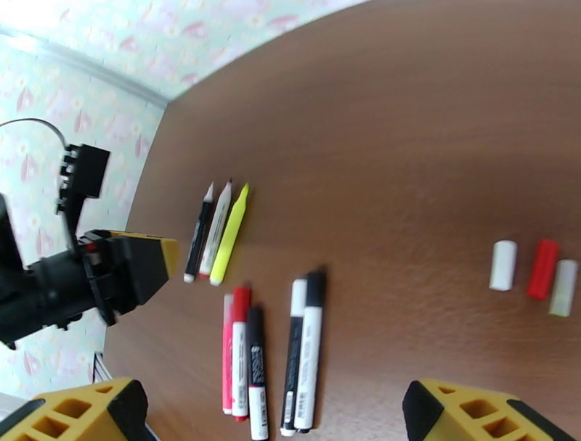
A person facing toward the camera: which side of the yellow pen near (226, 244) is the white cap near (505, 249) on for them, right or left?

Left.

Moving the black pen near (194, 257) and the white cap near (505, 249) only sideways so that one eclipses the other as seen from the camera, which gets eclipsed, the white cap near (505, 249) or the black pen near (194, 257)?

The black pen.

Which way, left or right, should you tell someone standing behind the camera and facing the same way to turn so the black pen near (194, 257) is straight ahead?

Left.

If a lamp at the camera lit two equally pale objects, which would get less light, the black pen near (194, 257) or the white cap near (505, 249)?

The black pen.

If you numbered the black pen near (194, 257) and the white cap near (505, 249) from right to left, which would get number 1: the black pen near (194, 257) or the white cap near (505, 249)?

The white cap.

